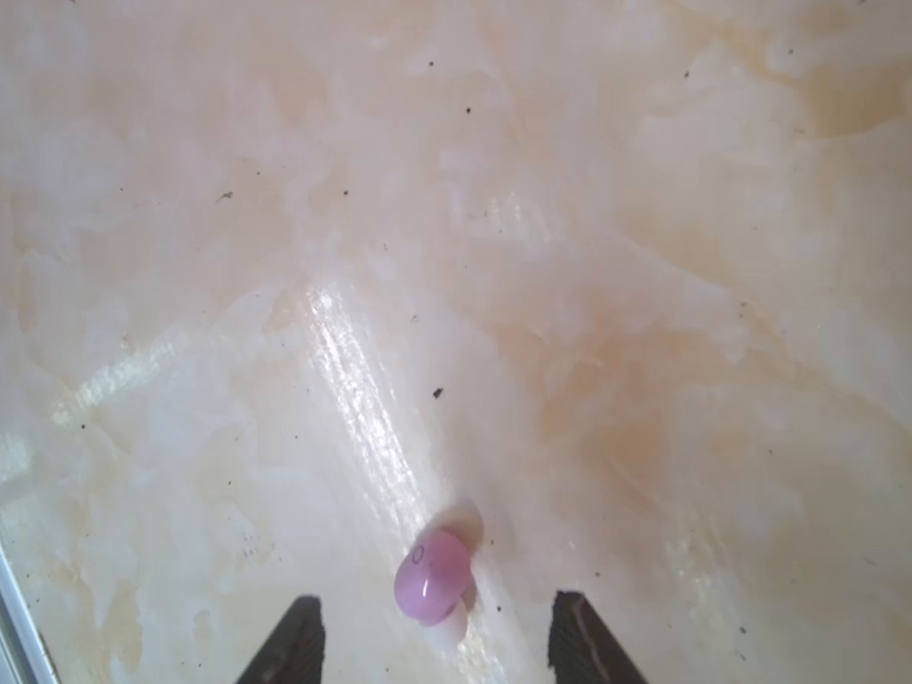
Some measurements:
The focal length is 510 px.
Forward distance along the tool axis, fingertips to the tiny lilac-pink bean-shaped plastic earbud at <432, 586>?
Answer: 0.9 in
